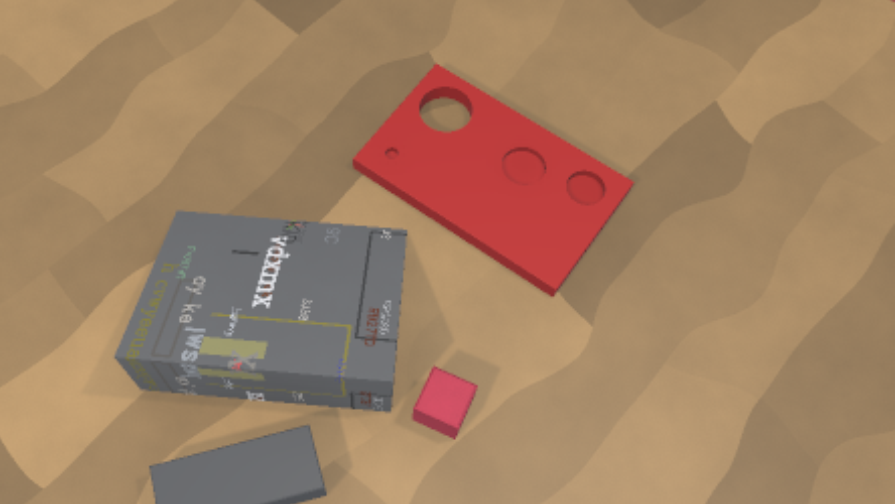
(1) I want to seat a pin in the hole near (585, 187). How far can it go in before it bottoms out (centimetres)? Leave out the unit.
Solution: 0.6
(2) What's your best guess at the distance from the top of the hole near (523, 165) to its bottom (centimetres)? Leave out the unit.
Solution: 0.5
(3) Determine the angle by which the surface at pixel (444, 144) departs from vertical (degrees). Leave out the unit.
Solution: 90
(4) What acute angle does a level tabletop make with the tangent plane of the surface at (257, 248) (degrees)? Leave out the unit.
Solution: 26
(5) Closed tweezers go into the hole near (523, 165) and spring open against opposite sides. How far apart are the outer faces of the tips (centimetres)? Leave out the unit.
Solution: 2.8
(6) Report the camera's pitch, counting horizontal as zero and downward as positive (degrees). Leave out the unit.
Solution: 64
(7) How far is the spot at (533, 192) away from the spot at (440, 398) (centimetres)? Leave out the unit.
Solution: 15.0
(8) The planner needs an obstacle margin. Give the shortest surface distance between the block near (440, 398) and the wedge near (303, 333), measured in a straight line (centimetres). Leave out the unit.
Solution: 1.3
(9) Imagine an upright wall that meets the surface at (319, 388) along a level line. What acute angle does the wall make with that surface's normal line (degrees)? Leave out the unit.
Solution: 90
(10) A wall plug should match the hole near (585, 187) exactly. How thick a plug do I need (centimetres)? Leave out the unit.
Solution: 2.4
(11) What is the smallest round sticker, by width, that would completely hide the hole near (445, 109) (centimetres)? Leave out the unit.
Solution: 3.5
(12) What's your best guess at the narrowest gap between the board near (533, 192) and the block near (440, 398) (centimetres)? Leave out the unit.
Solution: 8.0
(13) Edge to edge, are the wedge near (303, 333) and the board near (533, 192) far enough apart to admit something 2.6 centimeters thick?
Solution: no
